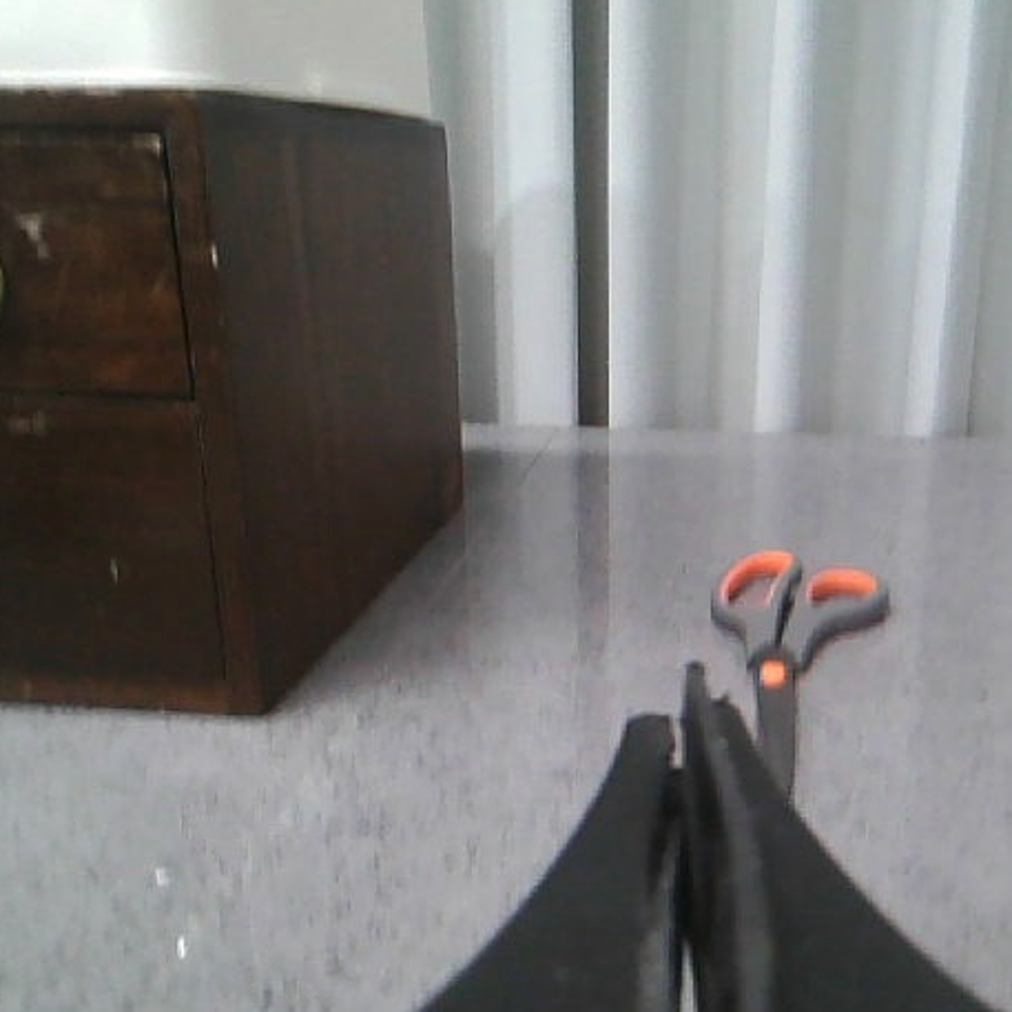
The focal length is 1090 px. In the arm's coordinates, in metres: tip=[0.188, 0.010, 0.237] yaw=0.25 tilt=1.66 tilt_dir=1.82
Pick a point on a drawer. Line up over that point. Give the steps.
Drawer: at (67, 204)
Spot straight below the gripper: below the image
Offset right in the image ≈ -0.186 m
Offset up in the image ≈ 0.241 m
Image right, in the arm's axes = (cos(yaw), sin(yaw)) = (cos(0.25), sin(0.25)) = (0.969, 0.247)
Image up, in the arm's axes = (-sin(yaw), cos(yaw)) = (-0.247, 0.969)
Move = offset right * image right + offset up * image up = -0.186 * (0.969, 0.247) + 0.241 * (-0.247, 0.969) = (-0.240, 0.188) m
Target = tip + move = (0.188, 0.010) + (-0.240, 0.188) = (-0.052, 0.198) m
Length of the move = sqrt((-0.240)^2 + 0.188^2) = 0.305 m
Lined up before moving (within 0.02 m)? 0.305 >= 0.02, so no
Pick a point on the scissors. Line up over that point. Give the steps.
Scissors: at (780, 614)
Spot straight below the gripper: below the image
Offset right in the image ≈ 0.039 m
Offset up in the image ≈ 0.334 m
Image right, in the arm's axes = (cos(yaw), sin(yaw)) = (cos(0.25), sin(0.25)) = (0.969, 0.247)
Image up, in the arm's axes = (-sin(yaw), cos(yaw)) = (-0.247, 0.969)
Move = offset right * image right + offset up * image up = 0.039 * (0.969, 0.247) + 0.334 * (-0.247, 0.969) = (-0.045, 0.333) m
Target = tip + move = (0.188, 0.010) + (-0.045, 0.333) = (0.143, 0.343) m
Length of the move = sqrt((-0.045)^2 + 0.333^2) = 0.336 m
Lined up before moving (within 0.02 m)? 0.336 >= 0.02, so no
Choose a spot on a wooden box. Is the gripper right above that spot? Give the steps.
Wooden box: at (215, 381)
Spot straight below the gripper: below the image
Offset right in the image ≈ -0.151 m
Offset up in the image ≈ 0.243 m
Image right, in the arm's axes = (cos(yaw), sin(yaw)) = (cos(0.25), sin(0.25)) = (0.969, 0.247)
Image up, in the arm's axes = (-sin(yaw), cos(yaw)) = (-0.247, 0.969)
Move = offset right * image right + offset up * image up = -0.151 * (0.969, 0.247) + 0.243 * (-0.247, 0.969) = (-0.206, 0.198) m
Target = tip + move = (0.188, 0.010) + (-0.206, 0.198) = (-0.018, 0.208) m
Length of the move = sqrt((-0.206)^2 + 0.198^2) = 0.286 m
Lined up (within 0.02 m)? 0.286 >= 0.02, so no
